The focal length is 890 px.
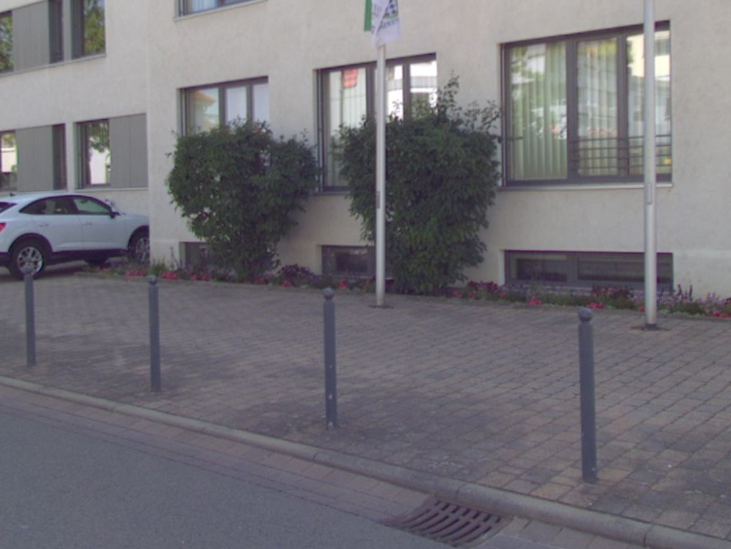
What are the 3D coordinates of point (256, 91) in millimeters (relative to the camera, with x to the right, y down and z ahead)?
(-1938, -3159, 15607)

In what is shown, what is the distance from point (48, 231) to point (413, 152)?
27.2ft

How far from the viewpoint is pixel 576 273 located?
1204 centimetres

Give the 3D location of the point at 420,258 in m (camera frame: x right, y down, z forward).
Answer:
(0.71, -0.21, 11.68)

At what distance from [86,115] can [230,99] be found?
7.70m

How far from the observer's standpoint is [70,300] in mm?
13176

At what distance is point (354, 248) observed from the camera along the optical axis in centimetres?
1421

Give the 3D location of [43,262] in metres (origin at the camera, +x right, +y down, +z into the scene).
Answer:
(-5.92, -0.21, 16.15)

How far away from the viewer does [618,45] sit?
11.8 meters

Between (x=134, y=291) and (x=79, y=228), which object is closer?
(x=134, y=291)

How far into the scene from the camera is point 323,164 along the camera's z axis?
14503 millimetres

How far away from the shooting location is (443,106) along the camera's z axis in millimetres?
11674

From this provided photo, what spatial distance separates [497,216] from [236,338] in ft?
15.4

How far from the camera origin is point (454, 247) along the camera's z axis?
11.7 metres

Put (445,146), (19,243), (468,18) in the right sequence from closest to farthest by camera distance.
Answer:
(445,146), (468,18), (19,243)

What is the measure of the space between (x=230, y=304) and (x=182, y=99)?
581cm

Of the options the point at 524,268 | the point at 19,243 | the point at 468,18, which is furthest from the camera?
the point at 19,243

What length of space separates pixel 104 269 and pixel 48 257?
2.30 meters

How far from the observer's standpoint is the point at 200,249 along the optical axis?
16946mm

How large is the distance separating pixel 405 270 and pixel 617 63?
3867 millimetres

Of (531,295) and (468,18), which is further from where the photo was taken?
(468,18)

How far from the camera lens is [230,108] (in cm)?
1614

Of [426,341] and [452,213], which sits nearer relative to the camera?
[426,341]
